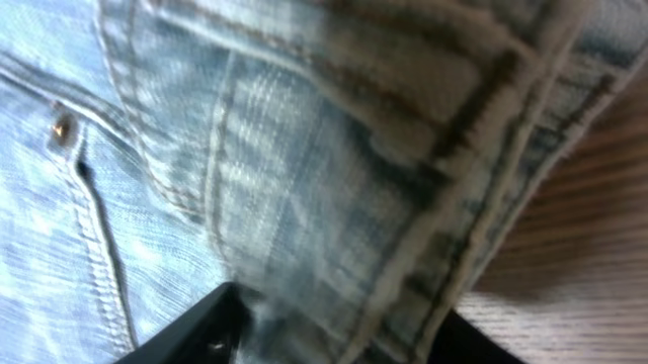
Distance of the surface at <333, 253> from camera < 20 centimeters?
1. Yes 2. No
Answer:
1.
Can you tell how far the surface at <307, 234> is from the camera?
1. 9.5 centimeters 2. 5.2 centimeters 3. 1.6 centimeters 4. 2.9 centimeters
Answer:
1.
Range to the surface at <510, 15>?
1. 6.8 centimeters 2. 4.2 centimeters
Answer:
1.
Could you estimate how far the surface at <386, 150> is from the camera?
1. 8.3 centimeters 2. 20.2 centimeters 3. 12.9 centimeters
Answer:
1.
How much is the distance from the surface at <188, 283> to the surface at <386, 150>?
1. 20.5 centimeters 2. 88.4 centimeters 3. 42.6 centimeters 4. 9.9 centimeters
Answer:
4.
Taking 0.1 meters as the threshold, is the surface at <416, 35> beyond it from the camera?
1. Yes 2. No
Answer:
2.
